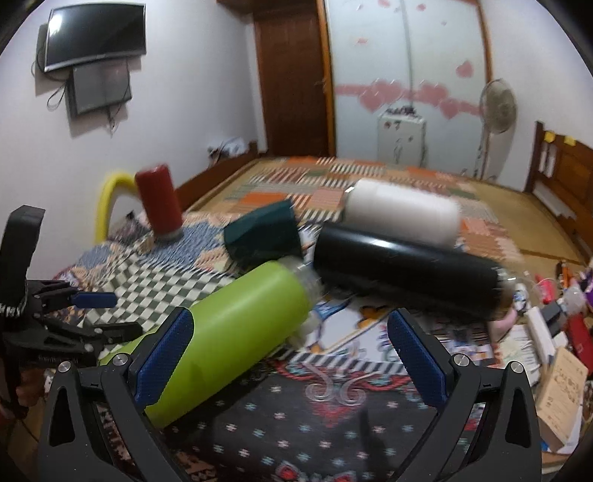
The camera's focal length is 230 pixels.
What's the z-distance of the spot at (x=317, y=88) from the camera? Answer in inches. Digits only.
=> 87.4
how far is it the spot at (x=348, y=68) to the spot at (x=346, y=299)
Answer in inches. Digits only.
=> 82.7
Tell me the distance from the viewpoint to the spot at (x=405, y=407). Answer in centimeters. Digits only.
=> 12.4
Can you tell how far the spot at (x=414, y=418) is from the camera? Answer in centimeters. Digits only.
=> 11.4
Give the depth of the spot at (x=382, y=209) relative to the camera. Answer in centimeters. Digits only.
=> 23.7
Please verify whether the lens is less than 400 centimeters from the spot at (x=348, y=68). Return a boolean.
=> True
